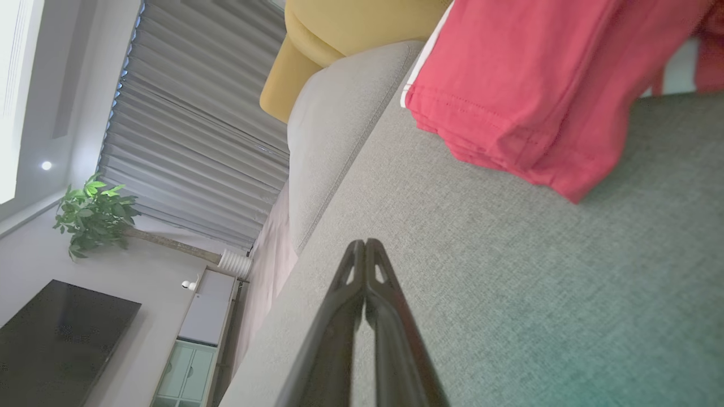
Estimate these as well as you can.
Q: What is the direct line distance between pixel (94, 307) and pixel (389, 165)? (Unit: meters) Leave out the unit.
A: 3.08
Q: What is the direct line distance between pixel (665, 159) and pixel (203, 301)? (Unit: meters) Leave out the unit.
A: 3.04
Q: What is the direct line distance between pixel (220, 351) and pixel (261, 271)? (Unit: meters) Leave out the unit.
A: 0.78
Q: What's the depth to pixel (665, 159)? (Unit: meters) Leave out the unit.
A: 0.10
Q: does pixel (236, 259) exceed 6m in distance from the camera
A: No
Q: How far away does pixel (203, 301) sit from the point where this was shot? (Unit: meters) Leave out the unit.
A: 2.58
